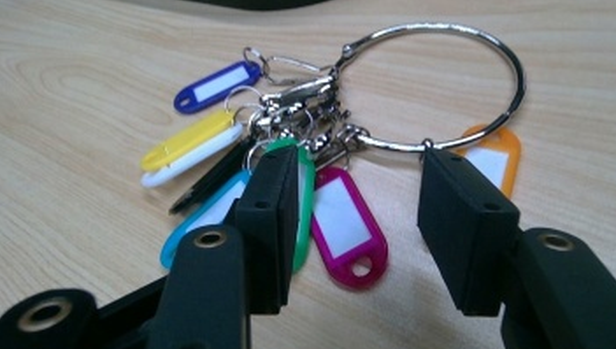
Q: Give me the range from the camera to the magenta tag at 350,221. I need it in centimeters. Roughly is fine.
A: 13
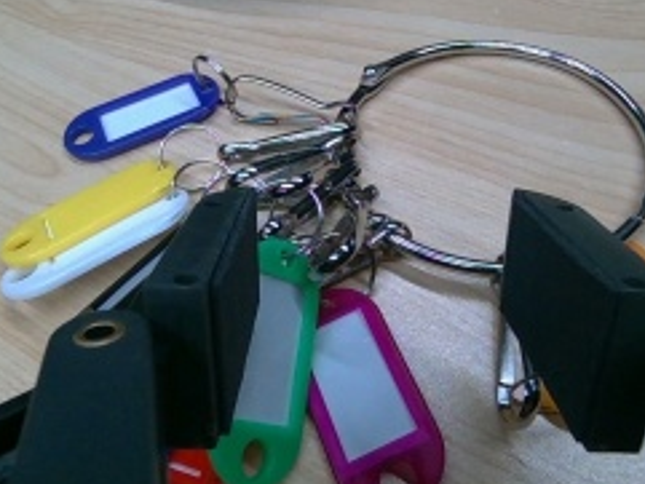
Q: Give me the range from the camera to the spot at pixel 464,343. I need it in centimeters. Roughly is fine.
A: 13
